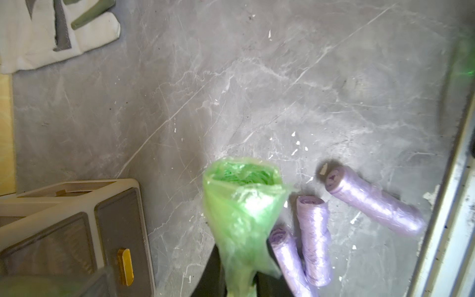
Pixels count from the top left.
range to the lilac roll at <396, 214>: 7.4in
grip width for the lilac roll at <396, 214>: 1.3in
